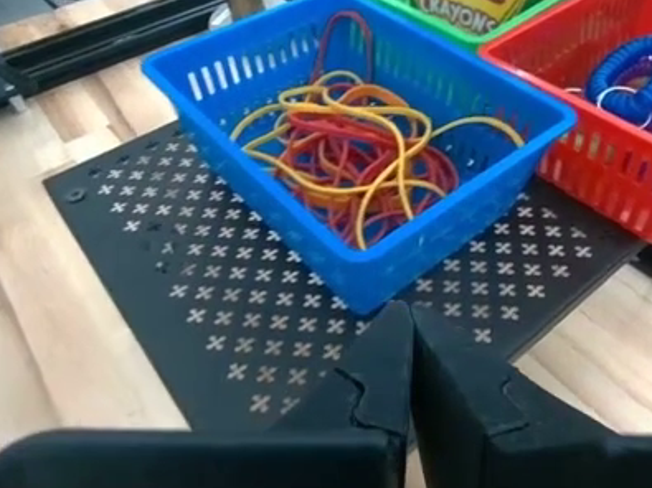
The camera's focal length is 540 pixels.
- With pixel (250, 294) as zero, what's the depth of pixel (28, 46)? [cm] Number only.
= 38.7
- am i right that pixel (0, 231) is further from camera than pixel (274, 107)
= Yes.
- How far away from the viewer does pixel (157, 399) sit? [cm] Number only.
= 34.7
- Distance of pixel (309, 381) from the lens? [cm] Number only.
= 19.7
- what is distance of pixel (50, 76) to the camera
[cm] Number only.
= 58.7
